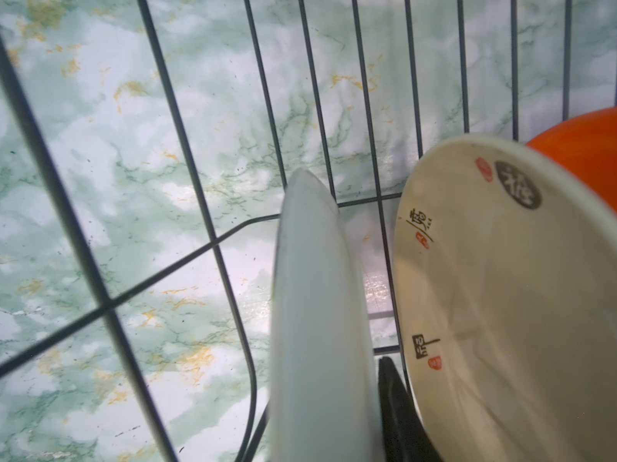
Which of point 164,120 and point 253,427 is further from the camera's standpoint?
point 253,427

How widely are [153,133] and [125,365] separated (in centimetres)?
17.5

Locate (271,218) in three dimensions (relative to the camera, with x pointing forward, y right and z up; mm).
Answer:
(185, -24, 9)

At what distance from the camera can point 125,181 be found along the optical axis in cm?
19.6

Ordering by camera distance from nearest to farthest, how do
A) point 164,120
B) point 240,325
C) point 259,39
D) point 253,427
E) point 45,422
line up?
point 259,39
point 164,120
point 240,325
point 253,427
point 45,422

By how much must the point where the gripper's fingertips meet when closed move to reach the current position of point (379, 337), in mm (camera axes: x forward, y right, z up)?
(100, 41, -28)

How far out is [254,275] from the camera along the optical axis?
0.198 metres

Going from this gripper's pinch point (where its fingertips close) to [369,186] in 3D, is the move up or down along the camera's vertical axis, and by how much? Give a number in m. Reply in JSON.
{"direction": "up", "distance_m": 0.077}

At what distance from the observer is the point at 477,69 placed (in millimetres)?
141

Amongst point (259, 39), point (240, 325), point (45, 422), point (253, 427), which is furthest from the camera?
point (45, 422)

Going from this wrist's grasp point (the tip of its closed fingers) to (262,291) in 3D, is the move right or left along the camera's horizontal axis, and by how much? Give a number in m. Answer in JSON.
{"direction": "left", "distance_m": 0.047}

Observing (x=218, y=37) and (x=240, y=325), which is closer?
(x=218, y=37)

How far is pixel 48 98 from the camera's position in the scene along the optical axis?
190mm

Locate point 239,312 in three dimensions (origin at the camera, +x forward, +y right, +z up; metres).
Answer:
(0.208, -0.050, -0.058)

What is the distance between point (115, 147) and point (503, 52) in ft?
0.822

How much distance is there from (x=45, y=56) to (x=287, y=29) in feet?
0.493

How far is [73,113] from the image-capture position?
0.189 meters

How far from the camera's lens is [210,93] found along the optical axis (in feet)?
0.563

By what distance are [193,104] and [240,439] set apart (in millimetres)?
254

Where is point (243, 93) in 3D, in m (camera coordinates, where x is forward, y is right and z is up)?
(0.168, -0.039, 0.081)

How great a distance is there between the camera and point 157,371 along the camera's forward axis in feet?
0.764

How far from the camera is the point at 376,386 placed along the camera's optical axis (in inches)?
2.69

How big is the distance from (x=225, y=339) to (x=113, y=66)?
187 millimetres

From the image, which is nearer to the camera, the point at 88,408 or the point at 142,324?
the point at 142,324

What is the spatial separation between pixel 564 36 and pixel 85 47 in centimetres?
28.7

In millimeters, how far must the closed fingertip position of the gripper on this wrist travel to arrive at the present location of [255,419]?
180

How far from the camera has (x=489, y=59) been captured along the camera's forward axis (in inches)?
5.45
